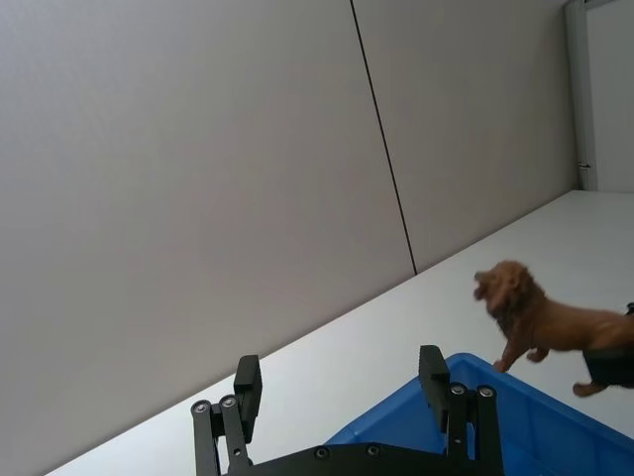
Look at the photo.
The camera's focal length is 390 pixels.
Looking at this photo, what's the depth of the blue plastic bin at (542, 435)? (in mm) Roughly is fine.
285 mm.
